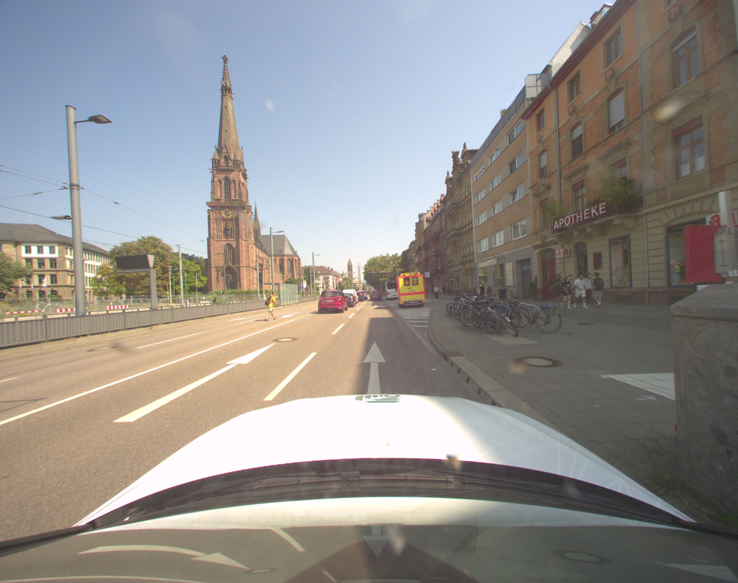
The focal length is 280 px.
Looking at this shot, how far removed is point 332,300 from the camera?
1895 centimetres

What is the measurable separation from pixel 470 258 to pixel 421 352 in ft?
113

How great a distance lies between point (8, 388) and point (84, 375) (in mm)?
1007

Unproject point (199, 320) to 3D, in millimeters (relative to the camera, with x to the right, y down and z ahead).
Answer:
(-10823, 1847, 17117)

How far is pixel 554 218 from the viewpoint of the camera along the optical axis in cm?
1823

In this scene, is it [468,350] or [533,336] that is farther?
[533,336]

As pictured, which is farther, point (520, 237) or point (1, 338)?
point (520, 237)

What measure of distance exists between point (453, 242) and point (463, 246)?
10.8 ft

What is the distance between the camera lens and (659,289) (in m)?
12.7

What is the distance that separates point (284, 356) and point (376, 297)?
120 ft

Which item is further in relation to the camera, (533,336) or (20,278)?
(20,278)

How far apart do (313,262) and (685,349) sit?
50.8 m

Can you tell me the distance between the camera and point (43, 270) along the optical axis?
79.0m

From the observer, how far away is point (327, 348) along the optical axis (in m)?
7.41

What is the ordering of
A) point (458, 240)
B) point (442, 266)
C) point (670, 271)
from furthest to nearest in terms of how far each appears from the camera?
point (442, 266) → point (458, 240) → point (670, 271)

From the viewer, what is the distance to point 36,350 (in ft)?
29.3

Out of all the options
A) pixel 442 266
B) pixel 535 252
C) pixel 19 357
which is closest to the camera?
pixel 19 357

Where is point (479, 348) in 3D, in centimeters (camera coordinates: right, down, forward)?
(246, 134, 646)

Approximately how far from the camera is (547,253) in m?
21.3

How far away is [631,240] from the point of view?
46.1 ft

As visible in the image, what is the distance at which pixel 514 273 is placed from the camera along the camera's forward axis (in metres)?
26.3

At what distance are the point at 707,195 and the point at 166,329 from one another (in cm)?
2421

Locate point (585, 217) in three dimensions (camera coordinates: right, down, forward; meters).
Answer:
(12.01, -4.05, 15.70)
